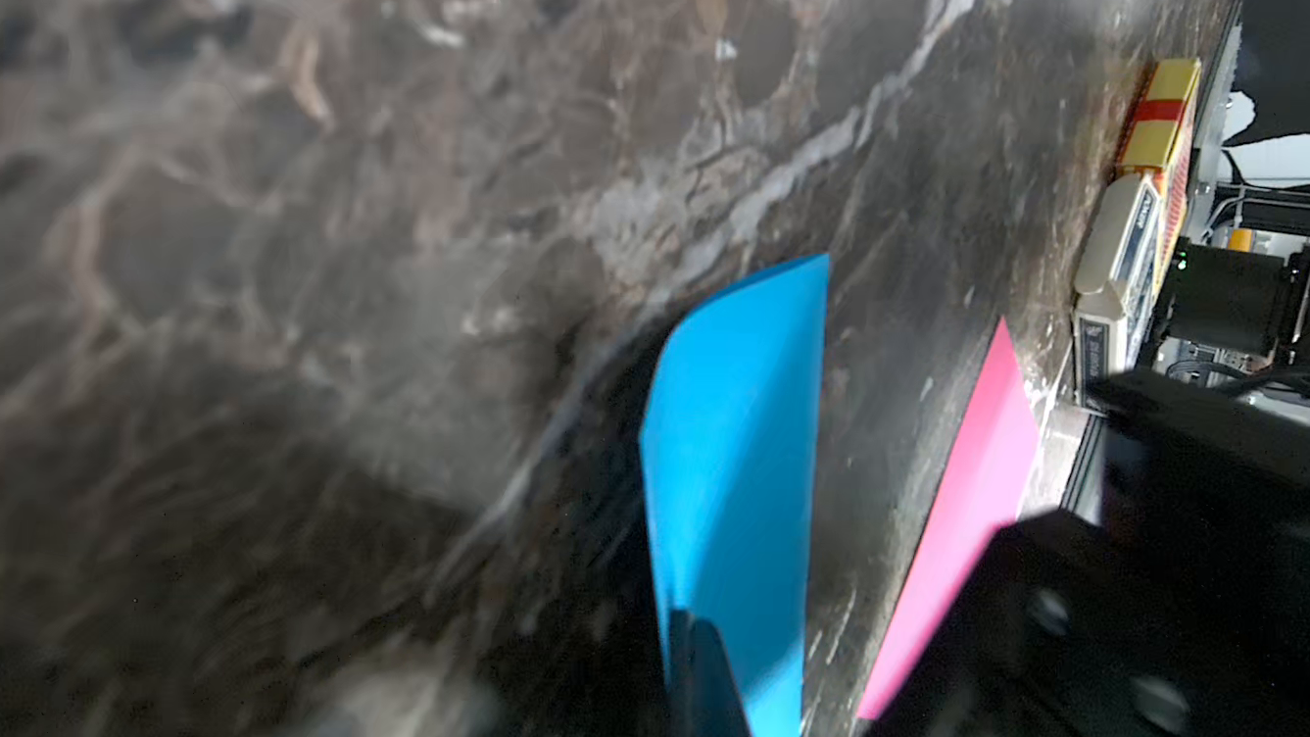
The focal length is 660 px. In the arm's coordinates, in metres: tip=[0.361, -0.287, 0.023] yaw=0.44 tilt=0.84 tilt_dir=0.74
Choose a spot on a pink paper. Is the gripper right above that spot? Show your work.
Pink paper: pixel (998, 437)
Spot straight below the gripper: (649, 627)
Error right in the image: about 0.177 m
Error up in the image: about -0.038 m (measured parallel to the ground, though from here the point appears above the landing spot)
Image right, in the arm's axes = (cos(yaw), sin(yaw)) = (cos(0.44), sin(0.44)) = (0.905, 0.426)
Image up, in the arm's axes = (-sin(yaw), cos(yaw)) = (-0.426, 0.905)
Move = error right * image right + error up * image up = 0.177 * (0.905, 0.426) + (-0.038) * (-0.426, 0.905) = (0.176, 0.041) m
Target = tip + move = (0.361, -0.287) + (0.176, 0.041) = (0.537, -0.246) m
Distance to move = sqrt(0.176^2 + 0.041^2) = 0.181 m
Lined up (within 0.02 m)? 0.181 >= 0.02, so no
